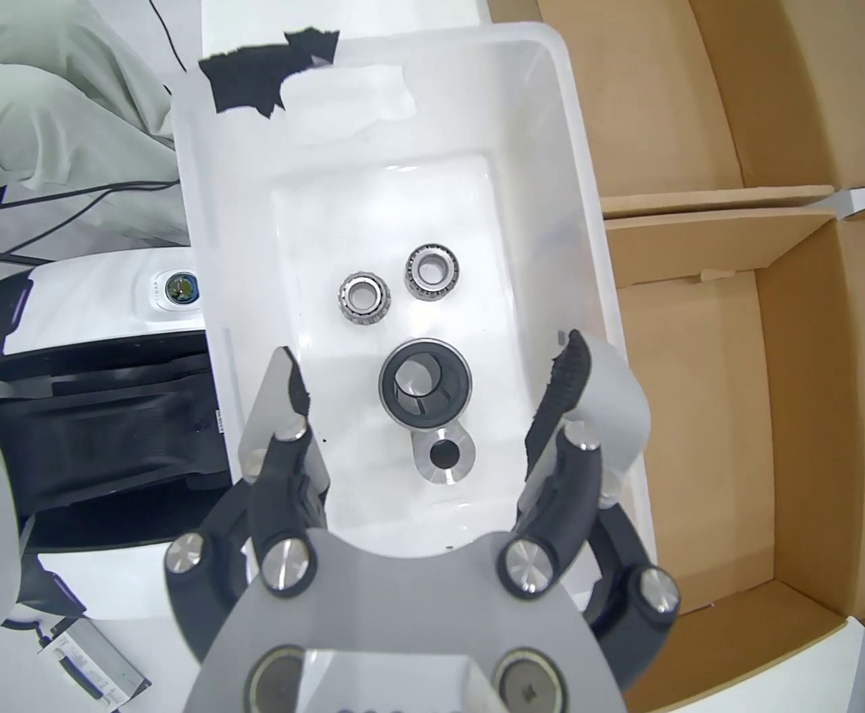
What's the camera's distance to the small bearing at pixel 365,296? 23.8 cm
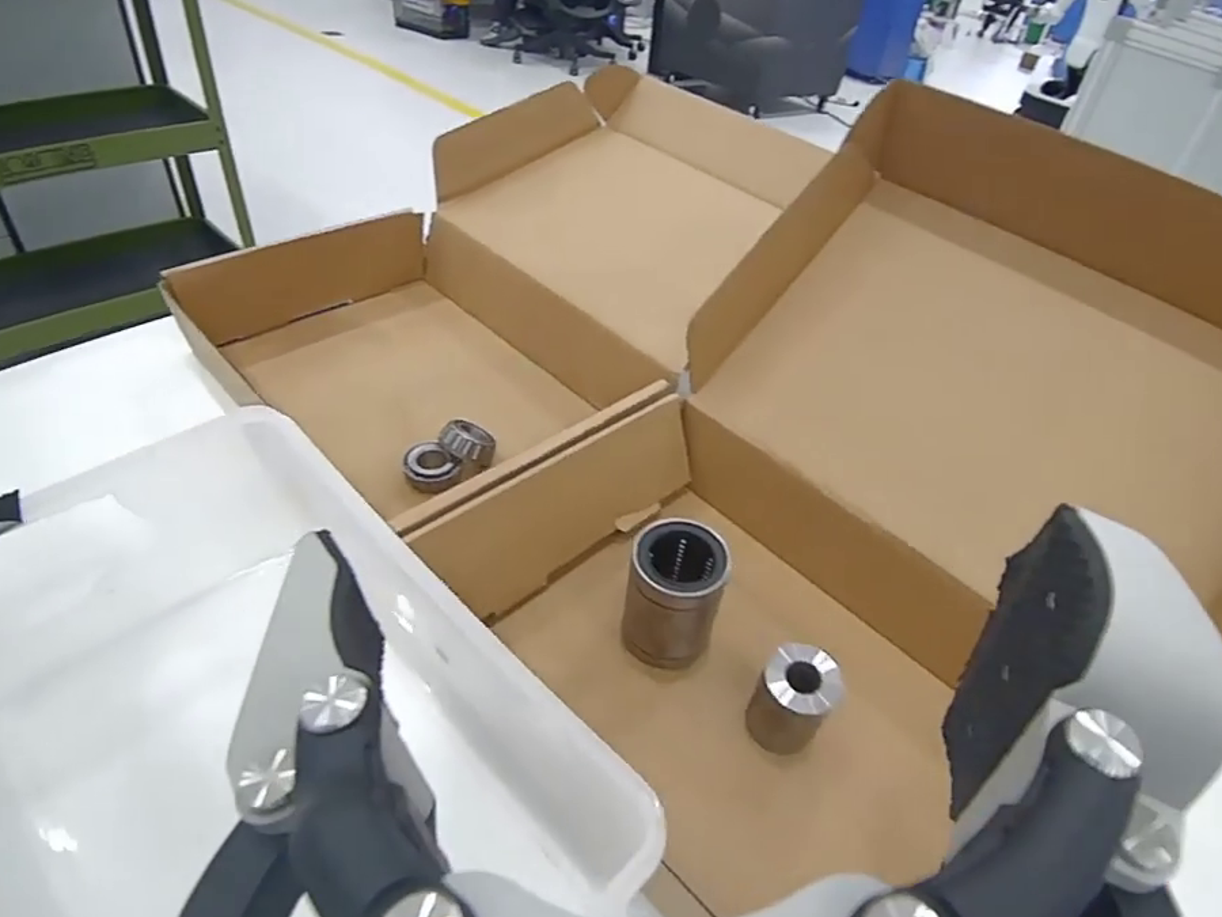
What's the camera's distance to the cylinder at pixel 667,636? 33.8 cm
